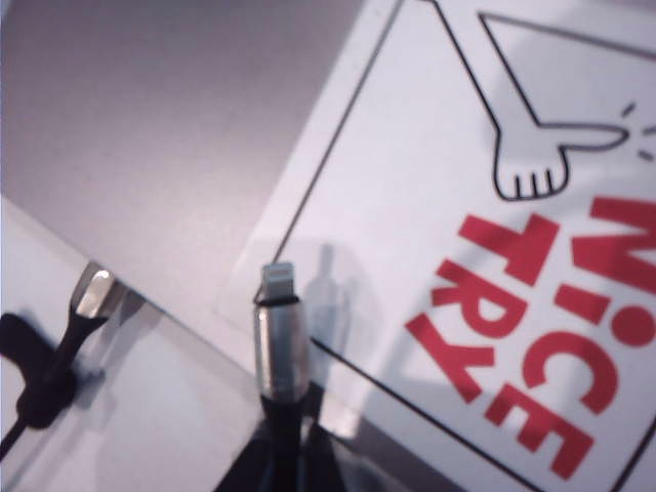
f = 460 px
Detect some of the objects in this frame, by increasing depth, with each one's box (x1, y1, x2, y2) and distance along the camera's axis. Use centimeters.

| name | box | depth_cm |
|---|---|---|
| black USB cable | [254, 263, 310, 492] | 8.7 |
| silver laptop | [2, 0, 362, 326] | 12.5 |
| black USB cable | [0, 262, 126, 461] | 13.7 |

